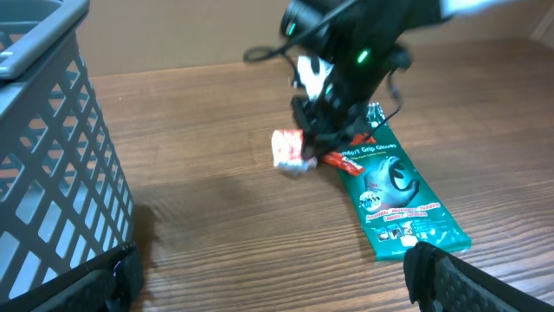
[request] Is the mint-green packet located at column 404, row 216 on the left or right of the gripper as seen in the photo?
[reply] right
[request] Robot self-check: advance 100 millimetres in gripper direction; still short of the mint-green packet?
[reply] Yep.
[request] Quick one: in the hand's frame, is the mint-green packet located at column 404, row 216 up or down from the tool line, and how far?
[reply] Down 172 millimetres.
